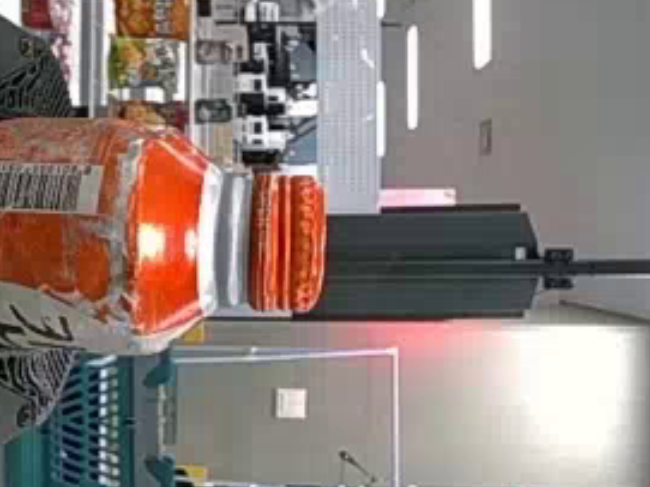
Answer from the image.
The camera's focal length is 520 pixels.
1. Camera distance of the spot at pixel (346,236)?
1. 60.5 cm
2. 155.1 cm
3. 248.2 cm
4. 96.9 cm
2. 155.1 cm
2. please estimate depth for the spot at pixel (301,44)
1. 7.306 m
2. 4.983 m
1. 7.306 m
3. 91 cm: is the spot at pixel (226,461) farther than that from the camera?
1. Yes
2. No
1. Yes
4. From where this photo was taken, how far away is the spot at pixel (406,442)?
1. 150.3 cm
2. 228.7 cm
2. 228.7 cm
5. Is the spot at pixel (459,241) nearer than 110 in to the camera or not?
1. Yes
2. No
1. Yes
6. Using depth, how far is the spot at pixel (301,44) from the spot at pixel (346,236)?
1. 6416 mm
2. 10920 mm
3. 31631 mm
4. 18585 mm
1. 6416 mm
